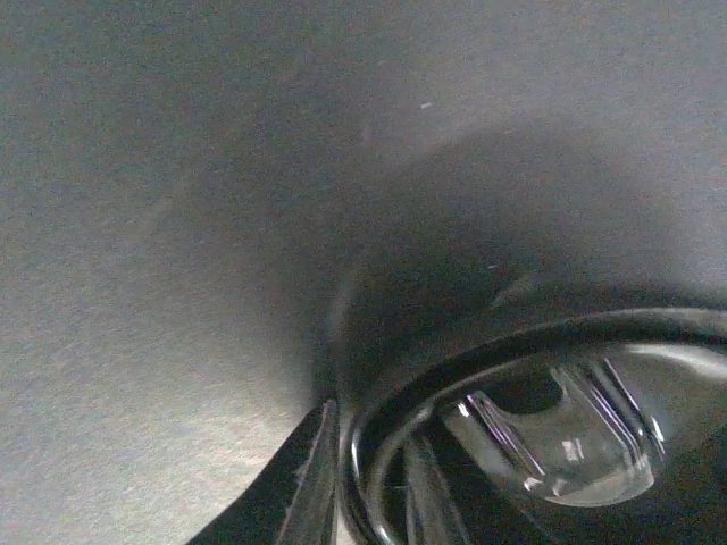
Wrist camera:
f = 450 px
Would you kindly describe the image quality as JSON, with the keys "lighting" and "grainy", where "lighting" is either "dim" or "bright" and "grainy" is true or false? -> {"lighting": "dim", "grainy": true}
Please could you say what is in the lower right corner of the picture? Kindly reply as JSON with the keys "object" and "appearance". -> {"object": "round-rimmed item, possibly a bowl or lid", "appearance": "dark, glossy curved rim with a clear, shiny, glass-like part inside it"}
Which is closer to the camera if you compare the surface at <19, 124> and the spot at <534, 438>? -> The surface at <19, 124>
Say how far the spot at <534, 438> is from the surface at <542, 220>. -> 2 in
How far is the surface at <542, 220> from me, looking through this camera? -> 3 in
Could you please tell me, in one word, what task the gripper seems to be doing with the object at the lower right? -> Grasping
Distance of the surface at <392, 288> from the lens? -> 3 in
